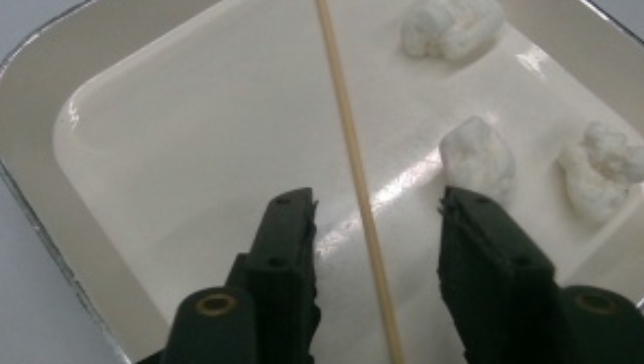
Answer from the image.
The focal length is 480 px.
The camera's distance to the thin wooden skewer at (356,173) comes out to 13 centimeters.
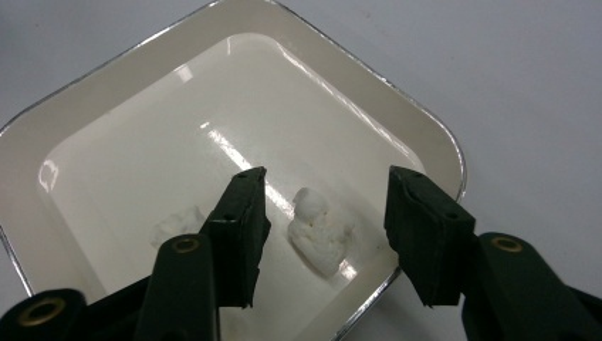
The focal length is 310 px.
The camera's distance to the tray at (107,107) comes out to 15 centimeters.
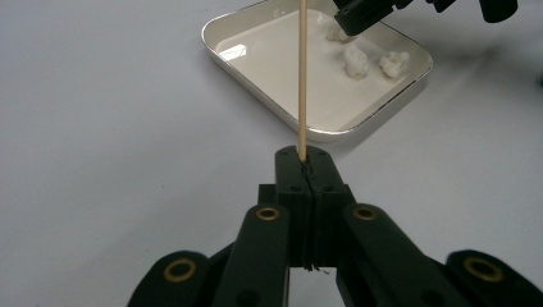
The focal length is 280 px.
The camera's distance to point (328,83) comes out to 22 centimeters.
